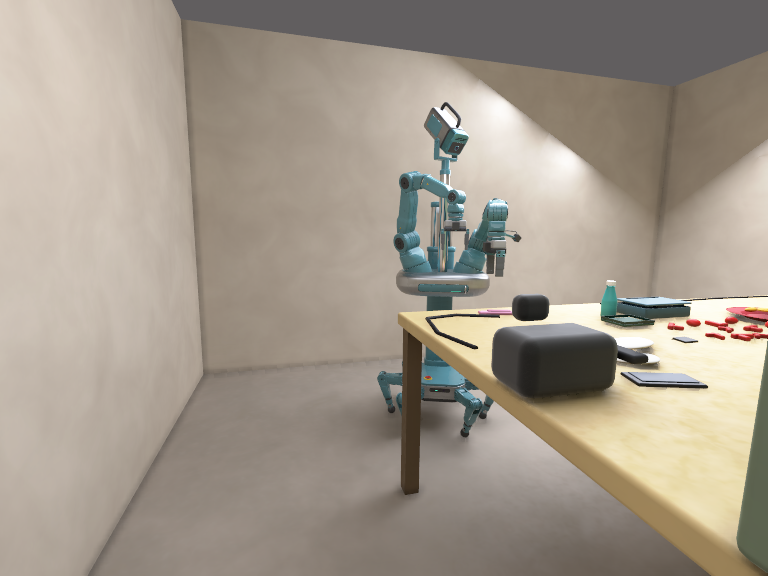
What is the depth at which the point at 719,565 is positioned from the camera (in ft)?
1.279

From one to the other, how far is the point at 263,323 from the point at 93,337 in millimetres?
1649

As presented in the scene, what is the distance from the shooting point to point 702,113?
330.3 cm

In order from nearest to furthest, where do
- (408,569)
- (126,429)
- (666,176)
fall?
1. (408,569)
2. (126,429)
3. (666,176)

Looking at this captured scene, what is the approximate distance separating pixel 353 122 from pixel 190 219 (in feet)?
4.512

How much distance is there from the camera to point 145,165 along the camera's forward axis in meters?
1.768

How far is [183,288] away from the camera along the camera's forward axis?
2359 millimetres

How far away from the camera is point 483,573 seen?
118.9 centimetres

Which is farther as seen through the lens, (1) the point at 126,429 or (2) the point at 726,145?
(2) the point at 726,145

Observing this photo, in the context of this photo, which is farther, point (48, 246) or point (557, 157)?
point (557, 157)

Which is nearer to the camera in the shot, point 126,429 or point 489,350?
point 489,350

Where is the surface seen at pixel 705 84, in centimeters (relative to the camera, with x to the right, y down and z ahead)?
(279.5, -176.9, 327.3)

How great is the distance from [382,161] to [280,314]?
1.434 metres

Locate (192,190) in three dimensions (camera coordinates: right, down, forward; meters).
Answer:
(-1.345, -0.685, 2.643)

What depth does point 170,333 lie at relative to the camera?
2.071m

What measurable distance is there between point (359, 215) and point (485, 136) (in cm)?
125.9

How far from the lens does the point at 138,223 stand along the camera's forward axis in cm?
166.3

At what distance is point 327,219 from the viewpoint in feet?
9.531

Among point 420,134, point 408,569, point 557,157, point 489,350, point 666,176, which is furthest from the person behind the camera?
point 666,176

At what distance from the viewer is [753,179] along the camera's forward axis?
295.8 cm

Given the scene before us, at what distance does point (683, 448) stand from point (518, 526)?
1046 mm

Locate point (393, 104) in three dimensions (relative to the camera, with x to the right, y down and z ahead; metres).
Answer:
(0.073, -1.418, 2.909)

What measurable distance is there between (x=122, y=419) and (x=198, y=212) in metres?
1.638
